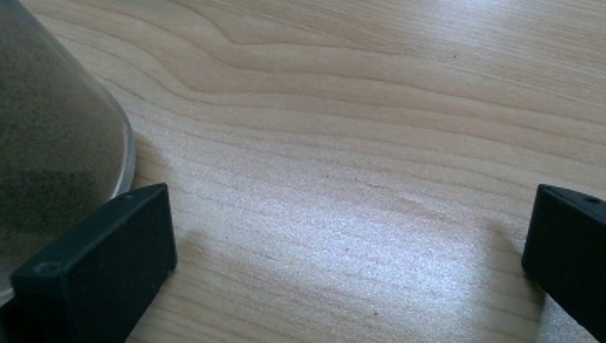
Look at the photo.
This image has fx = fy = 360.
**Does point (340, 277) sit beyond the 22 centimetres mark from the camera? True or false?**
False

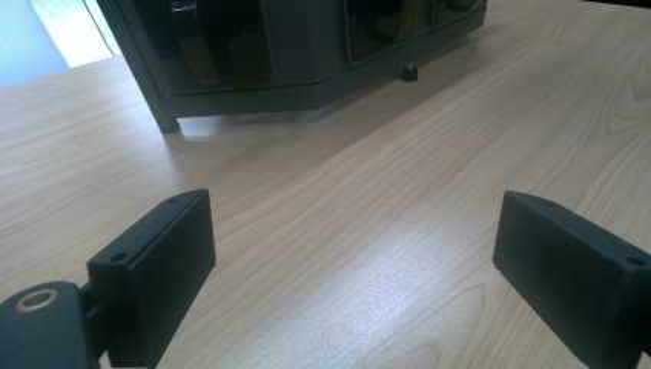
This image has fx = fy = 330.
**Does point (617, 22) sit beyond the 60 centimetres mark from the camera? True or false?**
False

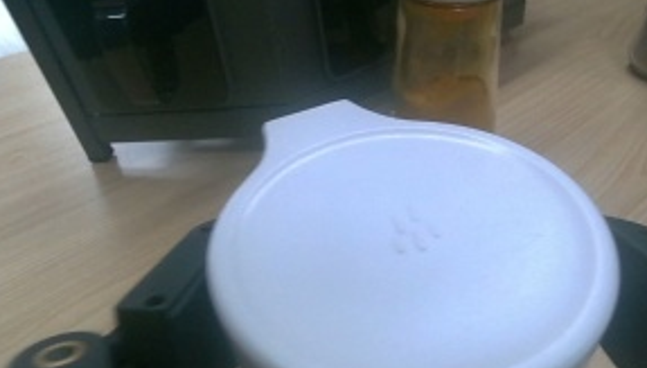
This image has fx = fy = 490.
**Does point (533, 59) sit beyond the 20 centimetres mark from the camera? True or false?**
True

